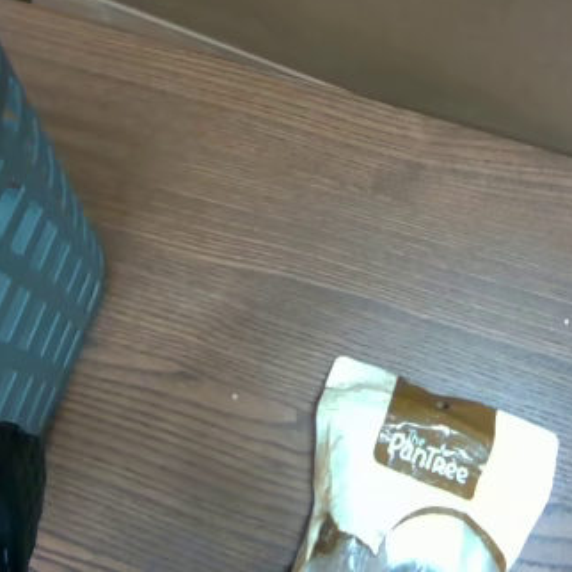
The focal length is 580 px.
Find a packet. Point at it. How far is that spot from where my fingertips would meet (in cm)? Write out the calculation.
Where the fingertips would meet: at (307, 458), depth: about 9.5 cm
Packet: at (436, 466), depth: about 36.1 cm
Forward = object depth - fingertip depth = 36.1 - 9.5 = 26.6 cm
Right of the fingertips: about 7.8 cm
Down from the fingertips: about 9.9 cm
Straight-line distance = sqrt(forward^2 + right^2 + down^2) = sqrt(26.6^2 + 7.8^2 + 9.9^2) = 29.4 cm
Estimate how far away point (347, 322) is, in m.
0.412
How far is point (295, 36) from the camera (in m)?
0.469
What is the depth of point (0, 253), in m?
0.240
